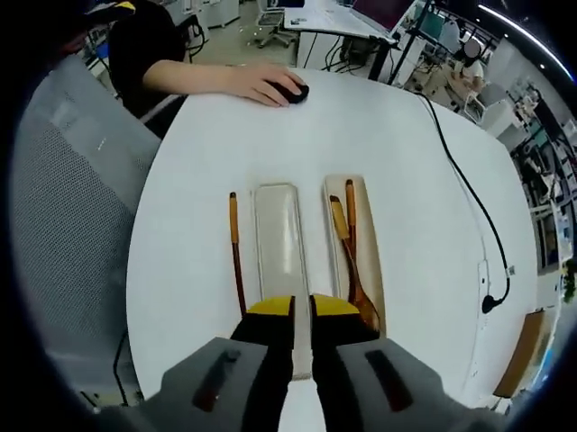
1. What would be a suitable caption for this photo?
A gripper faces a spoon and chopstick set on a white office table.
2. The chopstick located at [351, 226] or the wooden spoon located at [363, 301], which one's closer?
the wooden spoon
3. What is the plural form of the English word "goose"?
The plural of "goose" is "geese".
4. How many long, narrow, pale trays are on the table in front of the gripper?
There are two long, narrow, pale trays.
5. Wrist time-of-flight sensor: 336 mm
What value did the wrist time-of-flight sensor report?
336 mm
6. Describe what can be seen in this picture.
A gripper with yellow tips points at a white table holding two pale trays, a spoon and chopsticks, while someone's hand rests on a black mouse and an office fills the background.
